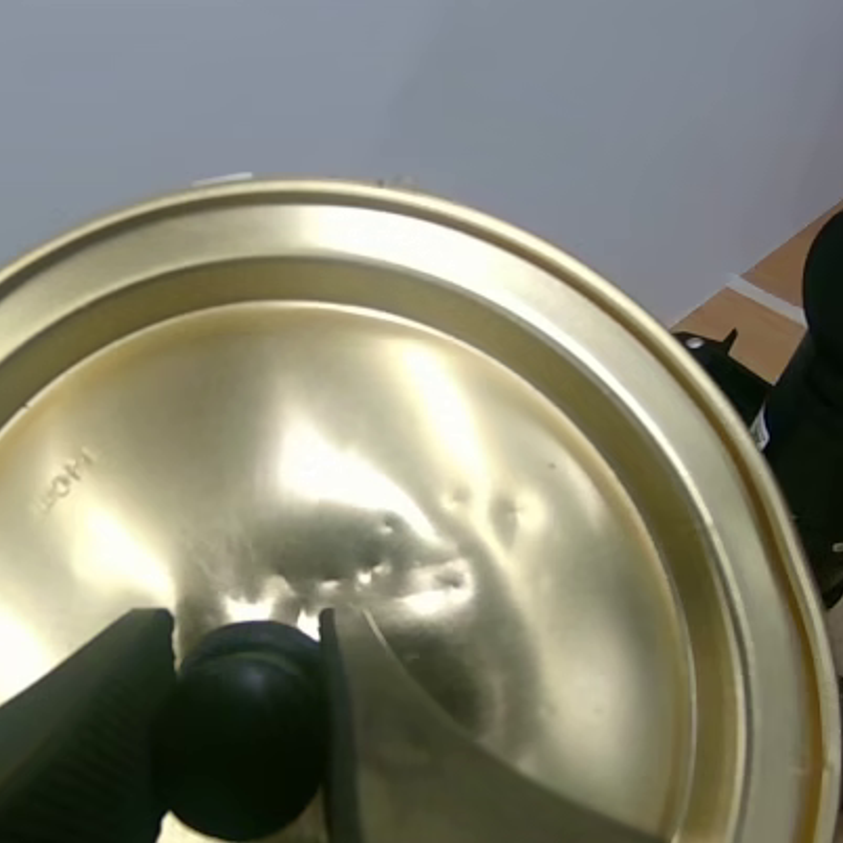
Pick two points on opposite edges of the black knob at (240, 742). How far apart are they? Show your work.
True size ~ 3.1 cm
Opposite edges: (240, 623), (240, 839)
Size in the image = 839 - 623 = 216 px
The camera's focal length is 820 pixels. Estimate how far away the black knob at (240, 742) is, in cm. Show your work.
Distance from the camera = focal length * true size / size in the image = 820 * 3.1 / 216 = 11.8 cm
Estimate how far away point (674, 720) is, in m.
0.13
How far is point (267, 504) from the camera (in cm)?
14.5
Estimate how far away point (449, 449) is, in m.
0.14
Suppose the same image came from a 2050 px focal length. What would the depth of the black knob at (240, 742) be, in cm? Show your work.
Distance from the camera = focal length * true size / size in the image = 2050 * 3.1 / 216 = 29.4 cm
